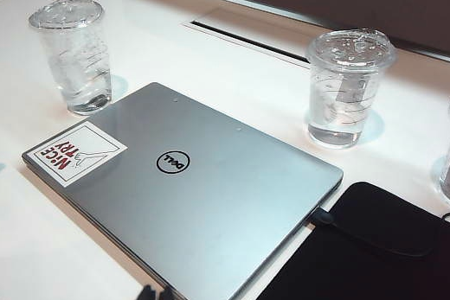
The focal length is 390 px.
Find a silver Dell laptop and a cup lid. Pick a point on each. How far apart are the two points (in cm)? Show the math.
Silver Dell laptop: pixel (200, 194), depth ≈ 42.7 cm
Cup lid: pixel (74, 10), depth ≈ 51.8 cm
Offset in the image plane ≈ 28.3 cm
Depth offset = 51.8 - 42.7 = 9.1 cm
Distance = √(offset in the image plane² + depth offset²) = √(28.3² + 9.1²) = 29.7 cm
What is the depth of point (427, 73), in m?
0.630
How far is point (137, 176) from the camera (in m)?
0.455
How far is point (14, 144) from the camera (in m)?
0.545
